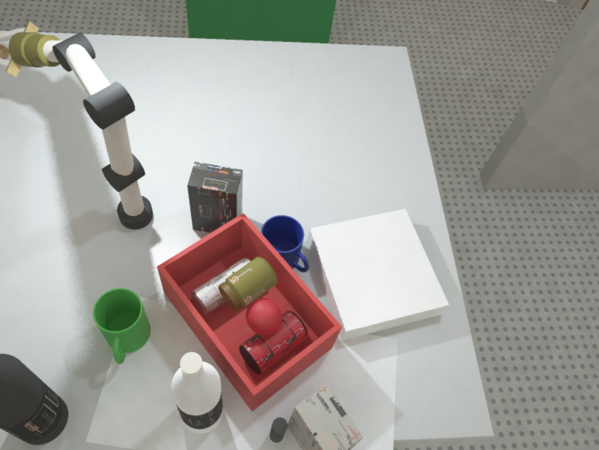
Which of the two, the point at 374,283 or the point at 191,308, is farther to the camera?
the point at 374,283

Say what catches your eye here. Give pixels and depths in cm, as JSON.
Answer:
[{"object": "cylinder", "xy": [278, 430], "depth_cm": 92.8}, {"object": "mug", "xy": [120, 317], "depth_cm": 108.9}]

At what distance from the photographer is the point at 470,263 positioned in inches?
89.30

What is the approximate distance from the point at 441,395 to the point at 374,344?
16.0cm

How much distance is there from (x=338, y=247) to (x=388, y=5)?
7.640 ft

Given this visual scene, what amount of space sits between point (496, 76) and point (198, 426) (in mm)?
2519

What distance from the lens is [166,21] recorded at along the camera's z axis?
2829 millimetres

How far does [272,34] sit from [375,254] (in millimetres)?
1649

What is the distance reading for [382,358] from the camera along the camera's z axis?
1.103 meters

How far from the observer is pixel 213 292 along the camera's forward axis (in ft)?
3.547

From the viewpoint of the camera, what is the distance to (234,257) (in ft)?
3.880

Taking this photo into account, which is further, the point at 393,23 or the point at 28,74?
the point at 393,23

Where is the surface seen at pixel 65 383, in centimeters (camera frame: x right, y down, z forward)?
(-43.2, 29.2, 101.9)

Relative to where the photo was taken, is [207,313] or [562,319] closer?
[207,313]

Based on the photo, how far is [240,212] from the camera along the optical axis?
120.4 centimetres

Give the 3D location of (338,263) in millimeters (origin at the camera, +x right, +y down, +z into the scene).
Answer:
(80, 80, 1145)

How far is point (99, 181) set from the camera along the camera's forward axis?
125.1cm

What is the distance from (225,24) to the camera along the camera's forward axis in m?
2.440
